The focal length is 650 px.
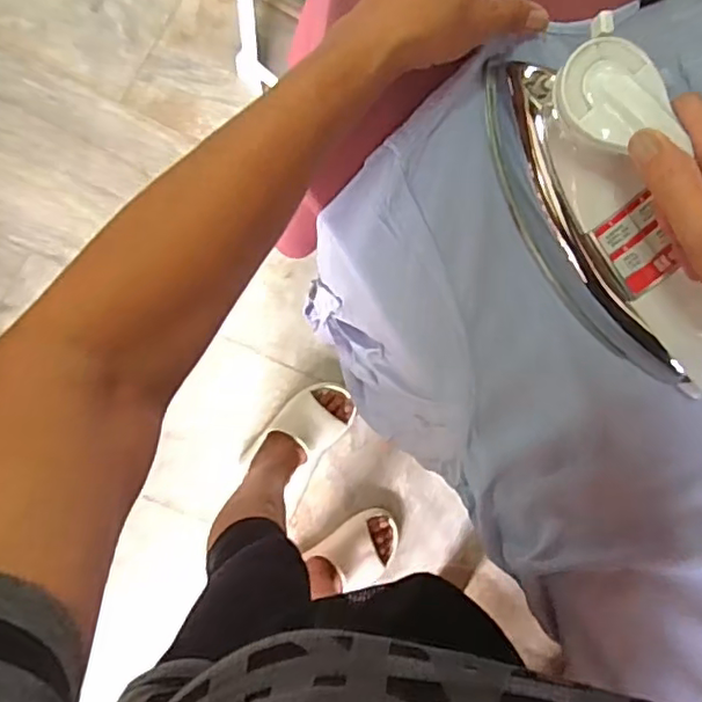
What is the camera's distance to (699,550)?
0.405m

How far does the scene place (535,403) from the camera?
400mm

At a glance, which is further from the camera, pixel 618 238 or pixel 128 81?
pixel 128 81

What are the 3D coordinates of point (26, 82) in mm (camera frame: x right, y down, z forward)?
(-548, -468, 1179)

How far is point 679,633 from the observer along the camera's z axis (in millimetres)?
409

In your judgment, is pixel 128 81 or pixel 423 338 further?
pixel 128 81

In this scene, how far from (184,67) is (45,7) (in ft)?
0.826

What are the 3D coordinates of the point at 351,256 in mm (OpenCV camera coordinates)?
(3, -61, 410)

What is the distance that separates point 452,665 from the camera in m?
0.266

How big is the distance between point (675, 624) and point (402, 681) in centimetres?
25.5

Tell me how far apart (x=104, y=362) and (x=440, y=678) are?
0.178 m

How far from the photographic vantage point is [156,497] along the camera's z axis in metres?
1.221

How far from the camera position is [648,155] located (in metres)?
0.275

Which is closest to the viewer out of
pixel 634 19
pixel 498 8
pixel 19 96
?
pixel 498 8

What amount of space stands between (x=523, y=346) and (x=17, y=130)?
1045 millimetres

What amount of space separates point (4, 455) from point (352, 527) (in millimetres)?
991

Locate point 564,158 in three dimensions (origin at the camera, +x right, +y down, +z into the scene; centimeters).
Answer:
(12.3, -11.1, 34.8)

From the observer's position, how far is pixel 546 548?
0.406 meters

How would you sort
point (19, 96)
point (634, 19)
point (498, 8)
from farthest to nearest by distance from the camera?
1. point (19, 96)
2. point (634, 19)
3. point (498, 8)

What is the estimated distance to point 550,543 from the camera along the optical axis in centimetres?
40.5

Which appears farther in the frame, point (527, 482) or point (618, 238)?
point (527, 482)

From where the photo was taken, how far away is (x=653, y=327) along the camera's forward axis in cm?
35.6

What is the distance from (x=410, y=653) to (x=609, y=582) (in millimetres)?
199
